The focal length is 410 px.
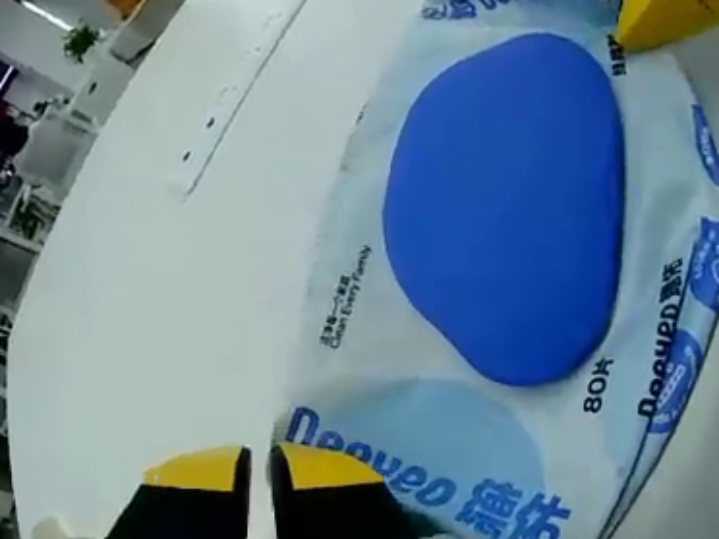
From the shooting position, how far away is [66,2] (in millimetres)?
3553

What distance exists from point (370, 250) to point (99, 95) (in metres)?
2.92

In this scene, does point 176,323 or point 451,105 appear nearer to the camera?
point 451,105

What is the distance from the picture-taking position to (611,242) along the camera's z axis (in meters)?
0.09

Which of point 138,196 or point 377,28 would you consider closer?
point 377,28

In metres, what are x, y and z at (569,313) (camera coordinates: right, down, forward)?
(0.053, 0.011, 0.092)

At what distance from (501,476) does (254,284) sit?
144 millimetres

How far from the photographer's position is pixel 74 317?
363 mm

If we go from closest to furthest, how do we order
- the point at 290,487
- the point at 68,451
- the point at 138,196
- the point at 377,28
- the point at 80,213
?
1. the point at 290,487
2. the point at 377,28
3. the point at 68,451
4. the point at 138,196
5. the point at 80,213

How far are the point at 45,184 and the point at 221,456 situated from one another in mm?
2704

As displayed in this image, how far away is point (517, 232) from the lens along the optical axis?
10.5 centimetres

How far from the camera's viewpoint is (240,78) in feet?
1.00

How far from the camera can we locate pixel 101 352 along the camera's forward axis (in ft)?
0.93

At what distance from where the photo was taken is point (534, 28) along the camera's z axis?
4.75 inches

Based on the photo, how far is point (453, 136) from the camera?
124 mm

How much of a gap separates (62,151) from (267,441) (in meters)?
2.60

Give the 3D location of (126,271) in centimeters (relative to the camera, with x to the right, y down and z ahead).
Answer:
(-19.5, 0.3, 30.5)
